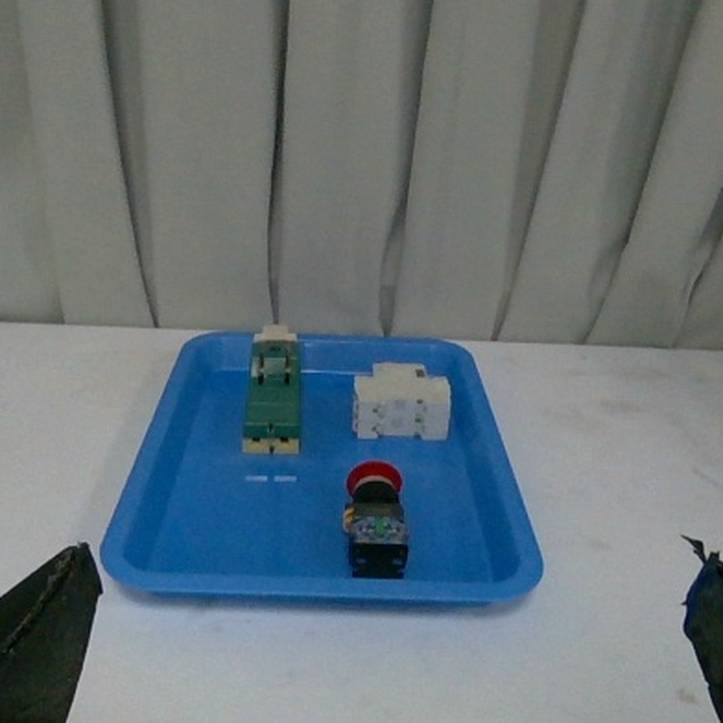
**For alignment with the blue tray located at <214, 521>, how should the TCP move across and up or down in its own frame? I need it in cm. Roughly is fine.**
left by 8 centimeters, then down by 25 centimeters

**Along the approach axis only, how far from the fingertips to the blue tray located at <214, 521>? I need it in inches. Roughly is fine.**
about 12 inches

